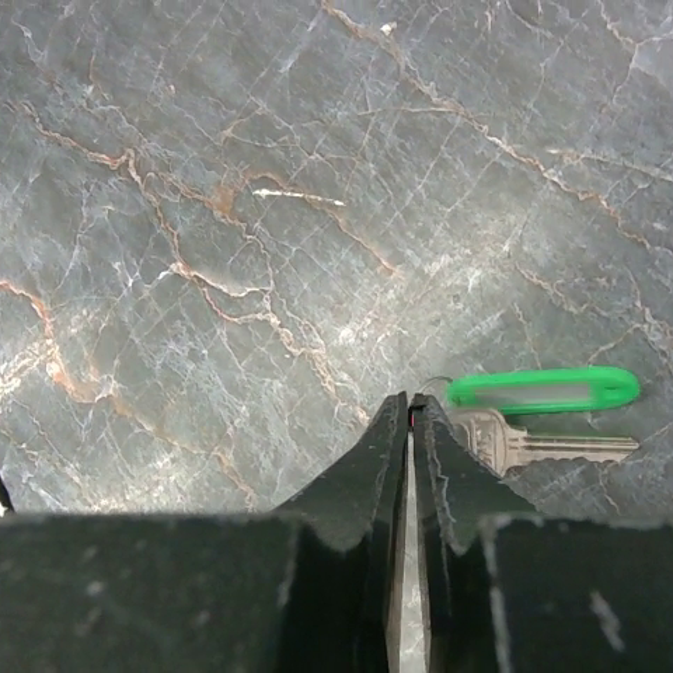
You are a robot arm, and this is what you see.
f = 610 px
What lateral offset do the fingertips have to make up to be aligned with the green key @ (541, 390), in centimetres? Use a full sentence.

Relative to the jaws, the side-to-side position of the green key @ (541, 390) is 3.5 centimetres right.

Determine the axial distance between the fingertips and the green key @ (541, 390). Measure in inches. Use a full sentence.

The remaining forward travel before the fingers are even with the green key @ (541, 390) is 0.4 inches.

